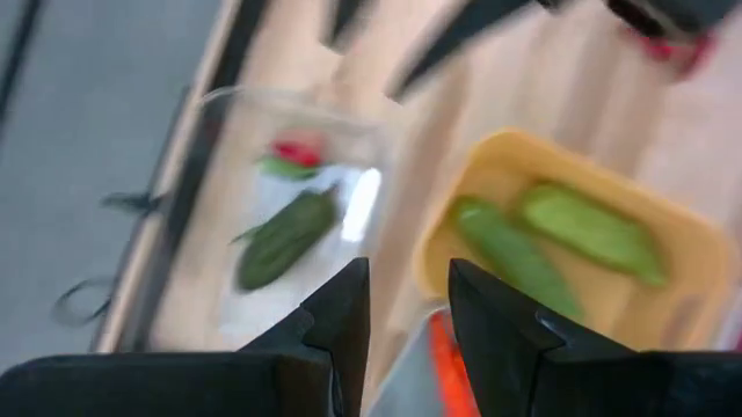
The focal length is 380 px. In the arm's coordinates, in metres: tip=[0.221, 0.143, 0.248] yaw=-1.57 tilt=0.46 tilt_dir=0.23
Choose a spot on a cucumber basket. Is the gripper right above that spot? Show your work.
Cucumber basket: at (685, 250)
Where the gripper would land: (415, 260)
Offset right in the picture ≈ 0.213 m
Offset up in the picture ≈ 0.008 m
Picture right, in the arm's axes = (cos(yaw), sin(yaw)) = (cos(-1.57), sin(-1.57)) = (0.001, -1.000)
Picture up, in the arm's axes = (-sin(yaw), cos(yaw)) = (1.000, 0.001)
Move = offset right × picture right + offset up × picture up = 0.213 × (0.001, -1.000) + 0.008 × (1.000, 0.001) = (0.008, -0.213) m
Goal = tip + move = (0.221, 0.143) + (0.008, -0.213) = (0.229, -0.070) m
Distance to move = √(0.008² + (-0.213)²) = 0.213 m
Lined up (within 0.02 m)? 0.213 ≥ 0.02, so no
